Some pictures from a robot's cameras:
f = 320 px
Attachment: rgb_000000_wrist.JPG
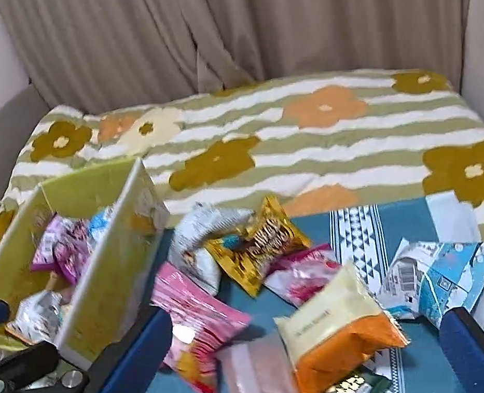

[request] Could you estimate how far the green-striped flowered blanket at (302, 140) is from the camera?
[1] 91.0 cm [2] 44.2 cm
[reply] [1]
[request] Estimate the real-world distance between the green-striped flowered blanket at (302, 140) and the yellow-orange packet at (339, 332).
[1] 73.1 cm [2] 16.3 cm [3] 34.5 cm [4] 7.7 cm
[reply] [1]
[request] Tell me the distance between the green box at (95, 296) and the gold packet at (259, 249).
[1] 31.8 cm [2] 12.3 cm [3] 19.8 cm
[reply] [3]
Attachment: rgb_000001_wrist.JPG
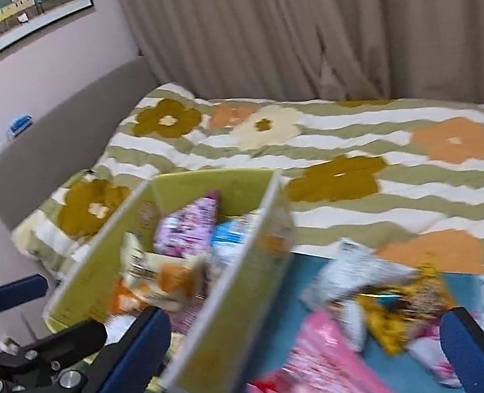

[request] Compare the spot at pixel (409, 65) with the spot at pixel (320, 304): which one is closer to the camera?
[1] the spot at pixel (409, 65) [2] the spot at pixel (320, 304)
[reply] [2]
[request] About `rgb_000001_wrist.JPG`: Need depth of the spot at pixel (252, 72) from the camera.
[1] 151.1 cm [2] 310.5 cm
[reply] [1]
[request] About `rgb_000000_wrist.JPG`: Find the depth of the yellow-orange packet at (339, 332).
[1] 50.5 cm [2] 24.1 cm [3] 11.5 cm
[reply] [2]
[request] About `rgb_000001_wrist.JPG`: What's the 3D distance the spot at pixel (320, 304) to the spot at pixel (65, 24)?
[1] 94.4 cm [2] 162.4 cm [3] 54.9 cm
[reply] [2]
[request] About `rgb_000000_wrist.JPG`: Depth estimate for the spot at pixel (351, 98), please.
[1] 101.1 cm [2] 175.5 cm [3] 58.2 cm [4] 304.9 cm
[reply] [1]
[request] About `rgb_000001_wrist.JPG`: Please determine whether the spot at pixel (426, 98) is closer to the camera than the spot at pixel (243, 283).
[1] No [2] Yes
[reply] [1]
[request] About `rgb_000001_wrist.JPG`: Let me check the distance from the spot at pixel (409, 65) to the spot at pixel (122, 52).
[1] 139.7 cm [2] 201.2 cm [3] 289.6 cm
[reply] [1]
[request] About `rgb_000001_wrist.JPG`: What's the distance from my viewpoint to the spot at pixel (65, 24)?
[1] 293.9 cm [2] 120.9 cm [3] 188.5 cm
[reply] [2]
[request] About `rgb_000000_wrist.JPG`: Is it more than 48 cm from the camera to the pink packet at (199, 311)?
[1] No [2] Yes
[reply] [1]
